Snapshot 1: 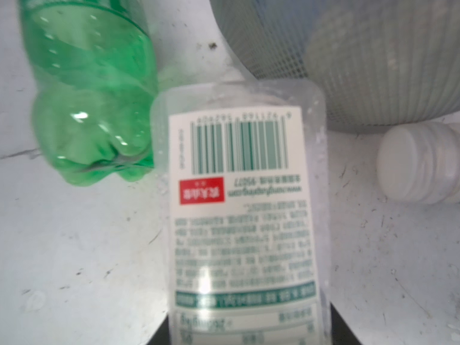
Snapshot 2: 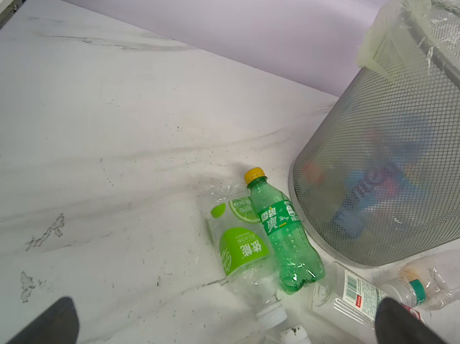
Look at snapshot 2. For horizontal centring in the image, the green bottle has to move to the left.
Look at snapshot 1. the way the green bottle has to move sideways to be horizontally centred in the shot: right.
